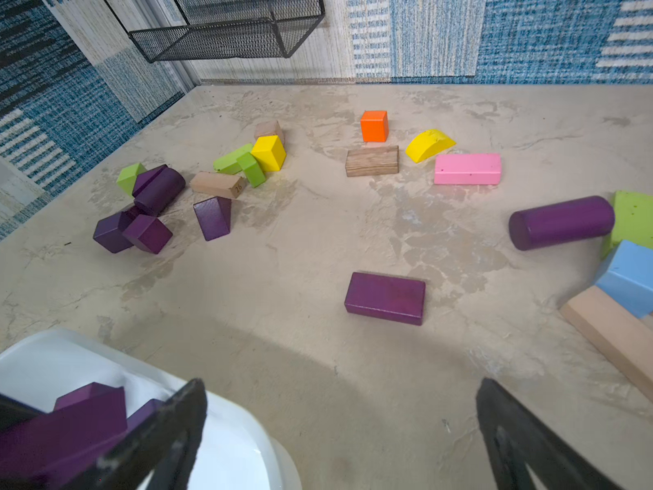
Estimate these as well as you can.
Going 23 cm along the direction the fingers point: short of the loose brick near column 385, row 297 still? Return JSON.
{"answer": false}
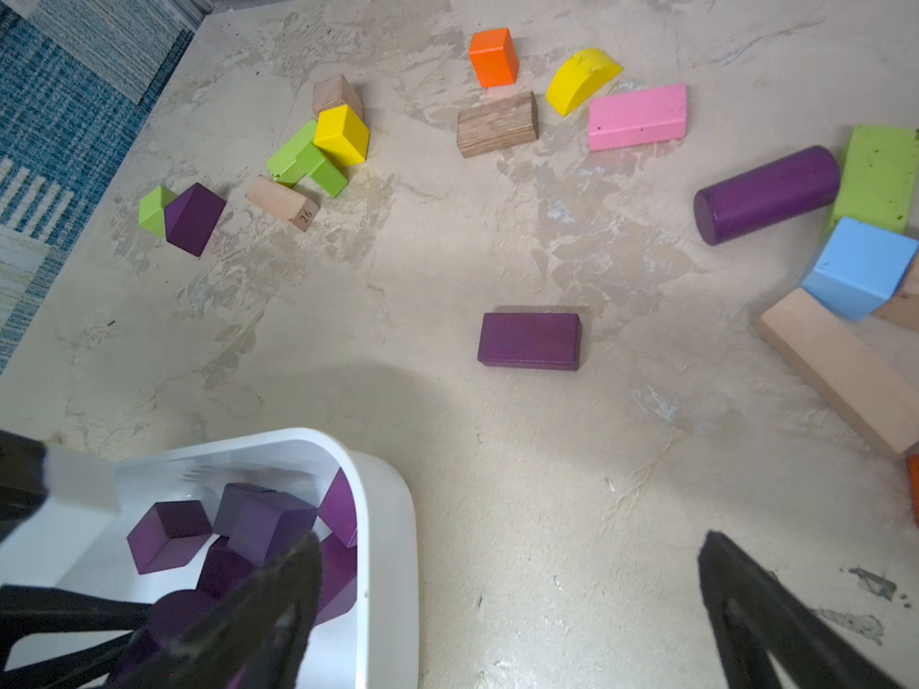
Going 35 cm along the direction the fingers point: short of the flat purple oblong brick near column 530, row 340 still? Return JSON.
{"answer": false}
